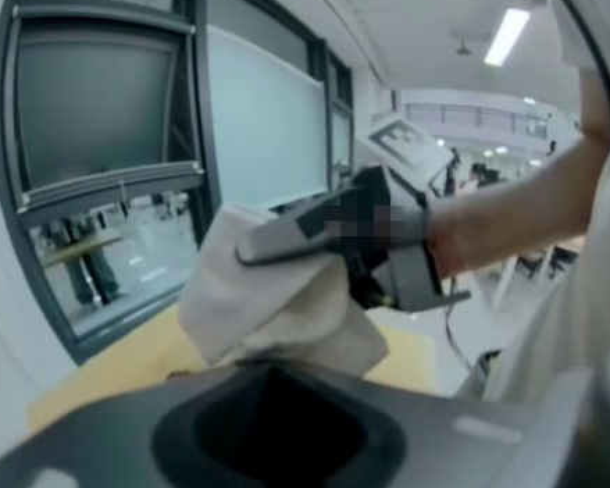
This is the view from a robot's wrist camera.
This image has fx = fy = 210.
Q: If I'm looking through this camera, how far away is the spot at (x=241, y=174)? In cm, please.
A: 132 cm.
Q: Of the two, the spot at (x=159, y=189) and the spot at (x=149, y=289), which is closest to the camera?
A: The spot at (x=159, y=189).
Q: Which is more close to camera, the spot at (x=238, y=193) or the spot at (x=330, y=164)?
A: The spot at (x=238, y=193).
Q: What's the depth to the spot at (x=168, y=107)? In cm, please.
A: 91 cm.
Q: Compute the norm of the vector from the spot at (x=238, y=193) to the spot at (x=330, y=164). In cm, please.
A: 136 cm.
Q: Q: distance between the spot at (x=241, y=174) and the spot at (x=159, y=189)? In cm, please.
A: 60 cm.
